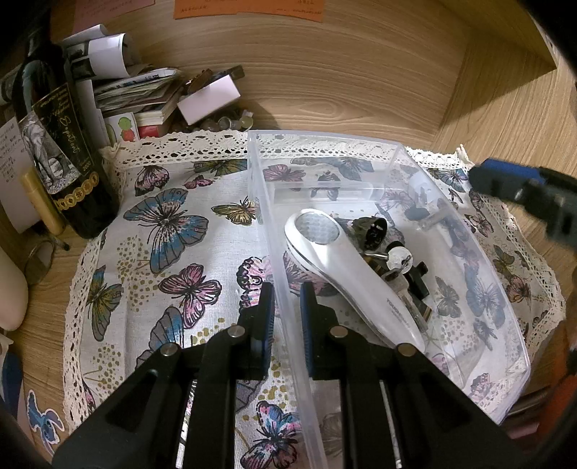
At what distance from the camera does point 224,132 appear? Roughly is fine. 9 inches.
How much is the distance from point 385,121 to point 228,110? Roughly is fine. Around 11 inches, point to point.
What depth does the camera see point 273,79 at? Roughly is fine. 11 inches.
Say the depth of point 155,328. Roughly is fine. 5 inches or so.
Now find how far point 224,132 is from point 329,107. Roughly is fine. Best guess: 8 inches.
